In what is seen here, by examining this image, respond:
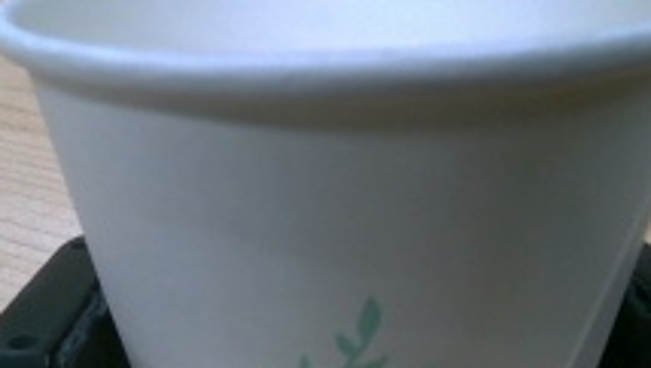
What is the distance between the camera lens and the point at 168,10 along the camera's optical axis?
0.089 m

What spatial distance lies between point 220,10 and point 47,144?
10.4 cm

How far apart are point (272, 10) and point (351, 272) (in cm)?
5.9

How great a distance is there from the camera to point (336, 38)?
0.325ft

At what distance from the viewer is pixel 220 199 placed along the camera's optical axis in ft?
0.154

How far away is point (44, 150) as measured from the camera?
0.575 feet

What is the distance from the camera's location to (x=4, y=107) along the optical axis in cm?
18.7

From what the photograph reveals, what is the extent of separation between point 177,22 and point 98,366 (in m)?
0.046

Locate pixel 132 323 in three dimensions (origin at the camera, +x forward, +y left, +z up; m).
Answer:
(0.062, 0.019, -0.014)

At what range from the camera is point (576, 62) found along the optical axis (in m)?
0.043

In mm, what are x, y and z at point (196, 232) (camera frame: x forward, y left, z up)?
(49, 10, -4)

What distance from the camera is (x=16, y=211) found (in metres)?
0.161

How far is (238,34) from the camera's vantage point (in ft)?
0.311

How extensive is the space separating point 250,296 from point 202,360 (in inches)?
0.40

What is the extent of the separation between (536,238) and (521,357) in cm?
1.3

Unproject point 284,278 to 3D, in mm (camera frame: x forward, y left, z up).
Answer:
(49, 3, -7)

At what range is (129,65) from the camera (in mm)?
44
